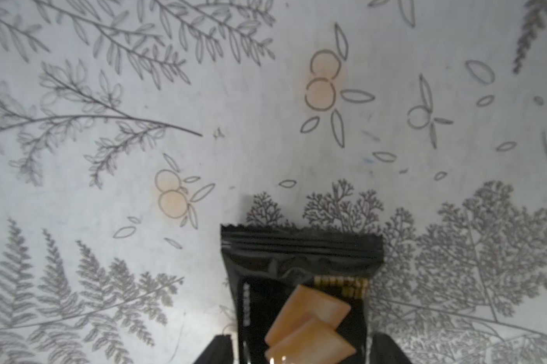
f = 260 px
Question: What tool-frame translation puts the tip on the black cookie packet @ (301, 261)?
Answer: Roughly 1 millimeter left, 35 millimeters up and 3 millimeters forward.

